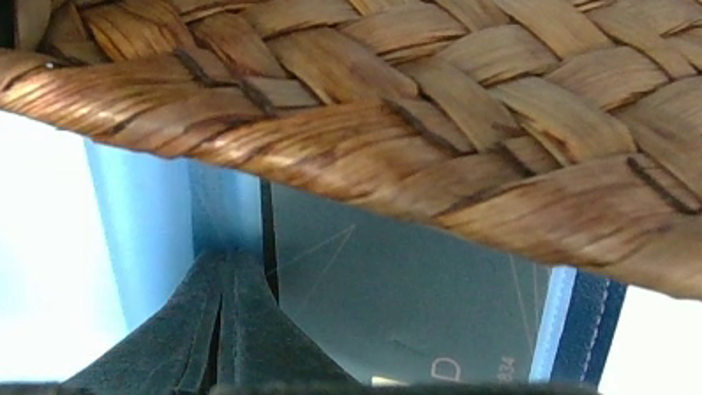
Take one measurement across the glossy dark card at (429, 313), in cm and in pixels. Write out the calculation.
Physical size ~ 5.2 cm
Edge pixels: (278, 271), (534, 343)
Size in the image = sqrt((534 - 278)**2 + (343 - 271)**2) = 266 px
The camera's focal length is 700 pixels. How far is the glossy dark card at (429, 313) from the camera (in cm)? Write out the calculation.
Depth = focal length * physical size / size in the image = 700 * 5.2 / 266 = 13.7 cm
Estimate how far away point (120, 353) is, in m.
0.09
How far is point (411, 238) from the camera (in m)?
0.13
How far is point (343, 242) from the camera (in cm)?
13.8
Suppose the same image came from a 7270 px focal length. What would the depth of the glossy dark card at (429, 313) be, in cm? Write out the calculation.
Depth = focal length * physical size / size in the image = 7270 * 5.2 / 266 = 142.1 cm
